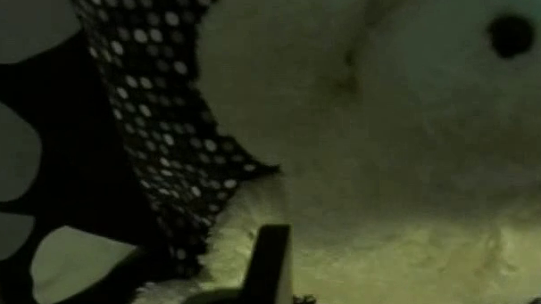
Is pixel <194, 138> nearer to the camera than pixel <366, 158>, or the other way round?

pixel <366, 158>

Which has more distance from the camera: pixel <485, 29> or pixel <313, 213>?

pixel <313, 213>

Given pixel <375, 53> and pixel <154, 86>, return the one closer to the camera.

pixel <375, 53>

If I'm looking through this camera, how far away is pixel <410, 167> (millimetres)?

189 mm

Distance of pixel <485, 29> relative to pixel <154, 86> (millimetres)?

105 mm

